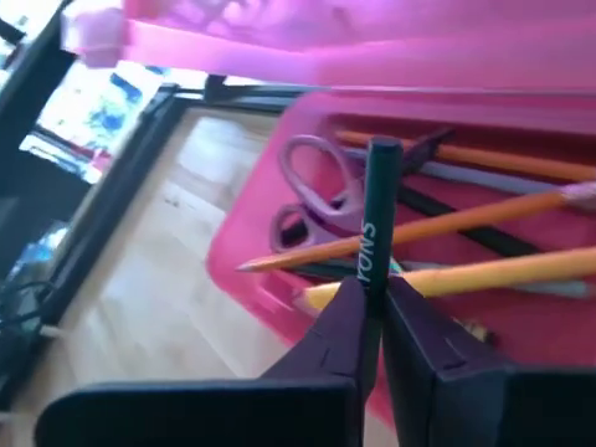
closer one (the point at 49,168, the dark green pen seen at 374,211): dark green pen seen at 374,211
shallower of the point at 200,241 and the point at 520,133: point at 520,133
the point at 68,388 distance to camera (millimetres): 421
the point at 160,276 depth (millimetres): 389
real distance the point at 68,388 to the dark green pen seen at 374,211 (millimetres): 445
